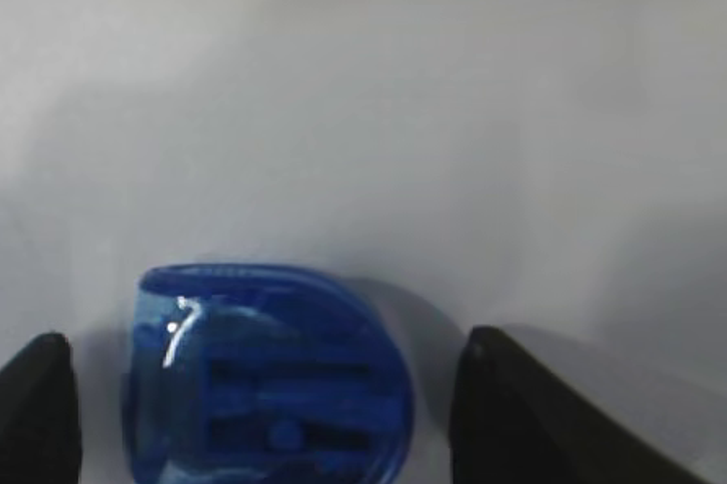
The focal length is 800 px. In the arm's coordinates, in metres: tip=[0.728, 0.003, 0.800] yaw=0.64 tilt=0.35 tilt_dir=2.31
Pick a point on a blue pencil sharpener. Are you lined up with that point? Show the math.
Blue pencil sharpener: pixel (269, 421)
Spot straight below the gripper: (259, 353)
Offset right in the picture ≈ 0.002 m
Offset up in the picture ≈ -0.006 m
Picture right, in the arm's axes = (cos(yaw), sin(yaw)) = (cos(0.64), sin(0.64)) = (0.802, 0.597)
Picture up, in the arm's axes = (-sin(yaw), cos(yaw)) = (-0.597, 0.802)
Move = offset right × picture right + offset up × picture up = 0.002 × (0.802, 0.597) + (-0.006) × (-0.597, 0.802) = (0.005, -0.004) m
New position = tip + move = (0.728, 0.003) + (0.005, -0.004) = (0.733, -0.001) m
Length of the move = √(0.005² + (-0.004)²) = 0.006 m
Lined up (within 0.02 m)? 0.006 < 0.02, so yes
